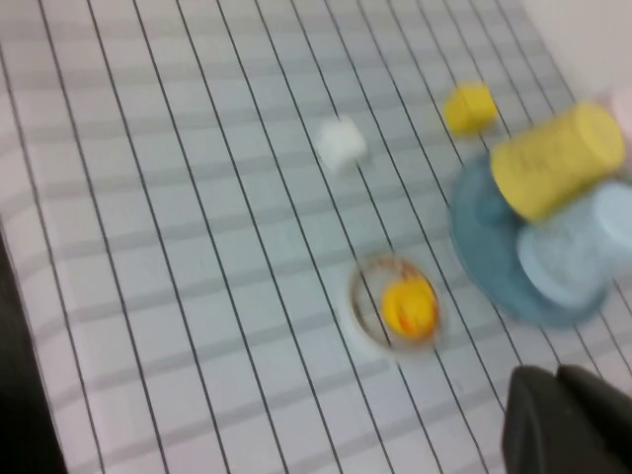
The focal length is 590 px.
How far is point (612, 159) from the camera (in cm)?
41.4
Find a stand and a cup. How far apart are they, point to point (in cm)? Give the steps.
Stand: pixel (485, 246), depth ~ 51.4 cm
Cup: pixel (567, 253), depth ~ 42.9 cm
Gap across the image ~ 3.3 cm
Depth gap = 51.4 - 42.9 = 8.5 cm
Distance = sqrt(gap across the image**2 + depth gap**2) = sqrt(3.3**2 + 8.5**2) = 9.1 cm
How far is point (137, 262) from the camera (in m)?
0.41
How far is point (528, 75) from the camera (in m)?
0.62
